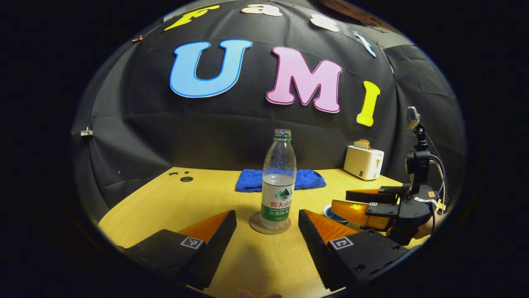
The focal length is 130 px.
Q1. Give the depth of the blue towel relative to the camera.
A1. roughly 48.6 cm

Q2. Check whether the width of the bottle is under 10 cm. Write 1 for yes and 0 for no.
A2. 1

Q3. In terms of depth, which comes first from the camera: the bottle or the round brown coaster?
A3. the bottle

